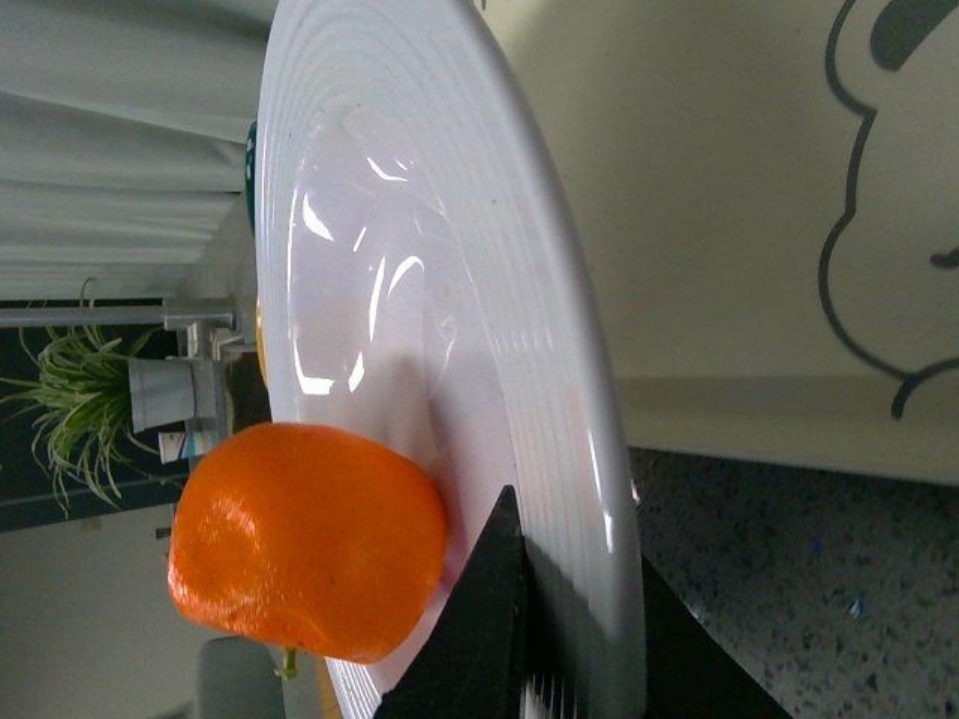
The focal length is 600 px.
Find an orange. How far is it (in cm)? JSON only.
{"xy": [307, 545], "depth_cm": 13.1}
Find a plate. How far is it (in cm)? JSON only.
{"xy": [430, 328], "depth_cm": 15.4}
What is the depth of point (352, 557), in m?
0.13
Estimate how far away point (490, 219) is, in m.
0.07
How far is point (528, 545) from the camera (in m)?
0.08
